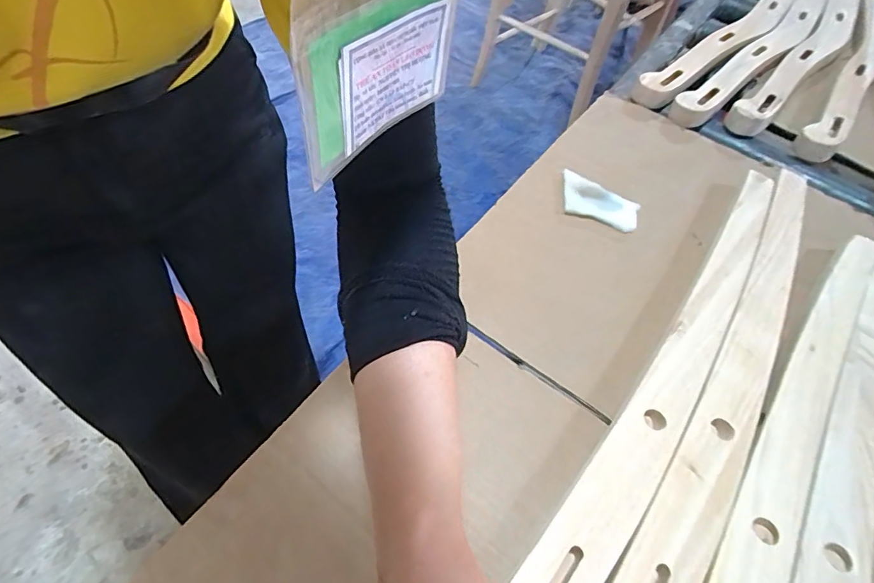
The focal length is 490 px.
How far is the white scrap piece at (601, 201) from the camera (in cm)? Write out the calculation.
Endpoints: (563, 187), (637, 224)
Real size ≈ 10.2 cm
Size in the image = √((637 - 563)² + (224 - 187)²) = 83 px
Distance = focal length · real size / size in the image = 490 · 10.2 / 83 = 60.2 cm
